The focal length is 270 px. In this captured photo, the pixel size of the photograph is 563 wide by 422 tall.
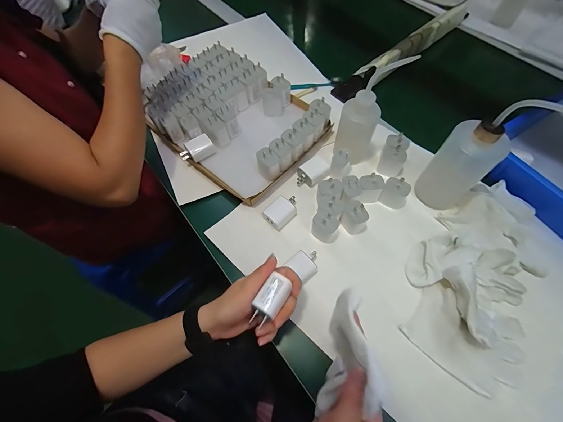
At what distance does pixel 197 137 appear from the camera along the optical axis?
523mm

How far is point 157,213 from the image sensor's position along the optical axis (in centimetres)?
72.5

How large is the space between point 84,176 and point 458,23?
92.4 cm

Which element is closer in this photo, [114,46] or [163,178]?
[114,46]

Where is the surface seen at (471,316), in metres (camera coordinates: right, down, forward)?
(0.253, 0.140, 0.359)

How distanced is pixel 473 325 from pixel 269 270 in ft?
0.92

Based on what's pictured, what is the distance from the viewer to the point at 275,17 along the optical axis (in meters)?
1.12

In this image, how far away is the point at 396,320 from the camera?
0.41 metres

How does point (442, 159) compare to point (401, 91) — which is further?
point (401, 91)

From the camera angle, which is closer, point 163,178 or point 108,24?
point 108,24

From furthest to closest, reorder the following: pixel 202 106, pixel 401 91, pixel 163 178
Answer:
pixel 401 91
pixel 163 178
pixel 202 106

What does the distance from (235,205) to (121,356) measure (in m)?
0.28

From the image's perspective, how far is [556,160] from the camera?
524mm

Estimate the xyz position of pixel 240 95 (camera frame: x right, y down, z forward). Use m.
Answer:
(-0.085, -0.237, 0.555)

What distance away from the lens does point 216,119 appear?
50.9cm

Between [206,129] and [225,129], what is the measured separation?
3.6 cm

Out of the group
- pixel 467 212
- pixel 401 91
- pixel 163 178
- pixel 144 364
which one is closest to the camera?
pixel 144 364

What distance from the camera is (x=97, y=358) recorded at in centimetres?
34.4

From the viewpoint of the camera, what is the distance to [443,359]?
1.210 ft

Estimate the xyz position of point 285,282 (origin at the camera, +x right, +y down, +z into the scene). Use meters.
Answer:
(0.005, 0.085, 0.323)

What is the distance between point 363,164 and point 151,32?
1.399 feet

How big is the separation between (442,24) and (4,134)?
876 mm

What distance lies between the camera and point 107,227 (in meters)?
0.68
